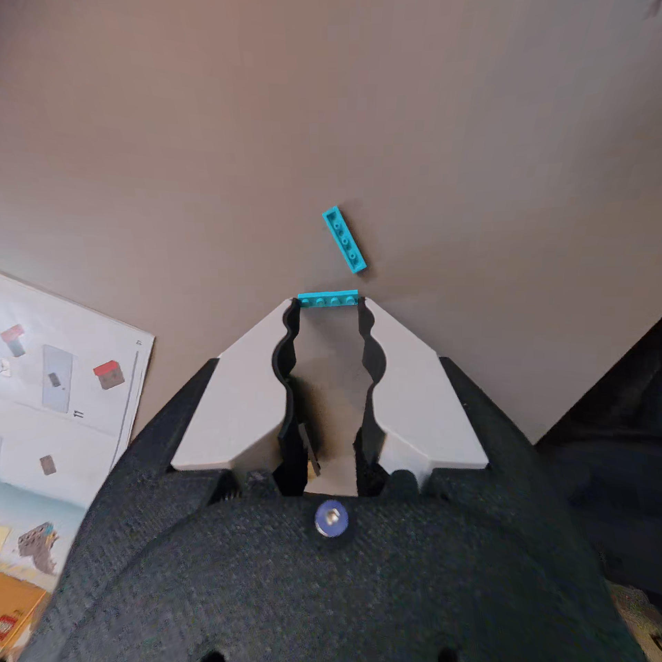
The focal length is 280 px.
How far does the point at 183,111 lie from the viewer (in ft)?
0.396

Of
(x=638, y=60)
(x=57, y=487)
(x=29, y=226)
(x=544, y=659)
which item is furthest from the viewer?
(x=57, y=487)

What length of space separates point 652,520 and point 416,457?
0.250m

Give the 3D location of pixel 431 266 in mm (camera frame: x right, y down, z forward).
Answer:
(52, -34, 145)

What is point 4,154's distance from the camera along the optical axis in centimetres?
13.1

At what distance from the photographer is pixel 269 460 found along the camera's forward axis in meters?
0.070

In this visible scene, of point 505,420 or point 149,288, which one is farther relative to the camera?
point 149,288

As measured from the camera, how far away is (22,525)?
0.218 metres

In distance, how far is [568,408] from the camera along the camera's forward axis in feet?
0.581

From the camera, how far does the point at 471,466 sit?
6.3 cm

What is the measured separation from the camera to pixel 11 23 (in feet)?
0.362

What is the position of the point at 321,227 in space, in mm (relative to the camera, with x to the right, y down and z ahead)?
(-5, -52, 139)

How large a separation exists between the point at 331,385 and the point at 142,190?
14.5 centimetres

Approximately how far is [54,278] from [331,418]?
183mm

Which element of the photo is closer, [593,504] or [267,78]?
[267,78]

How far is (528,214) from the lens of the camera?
0.132 m

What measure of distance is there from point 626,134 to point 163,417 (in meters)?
0.204

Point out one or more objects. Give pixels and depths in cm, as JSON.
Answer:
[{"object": "turquoise plate", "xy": [328, 299], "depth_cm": 14.8}]
